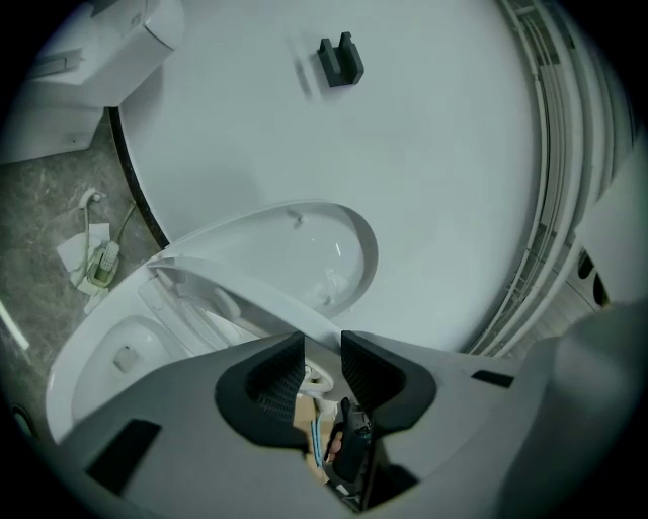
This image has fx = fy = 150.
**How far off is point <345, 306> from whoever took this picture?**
45.0 centimeters.

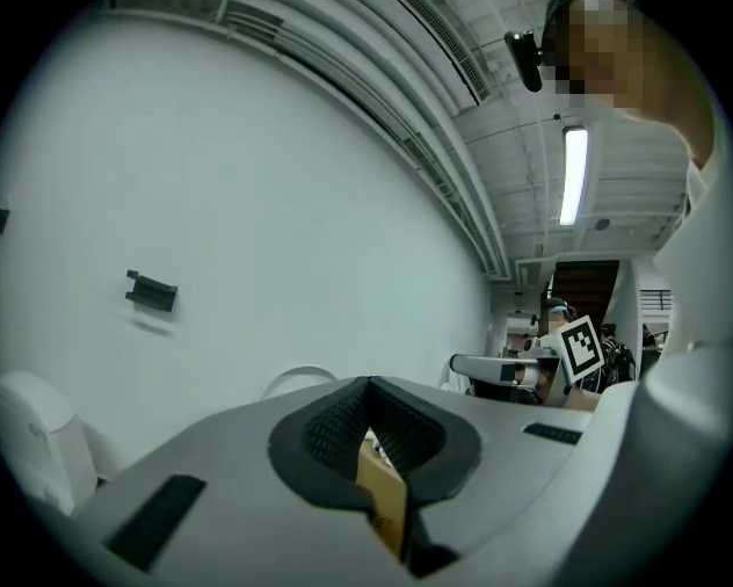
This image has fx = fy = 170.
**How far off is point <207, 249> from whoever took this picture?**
49.6 centimeters.

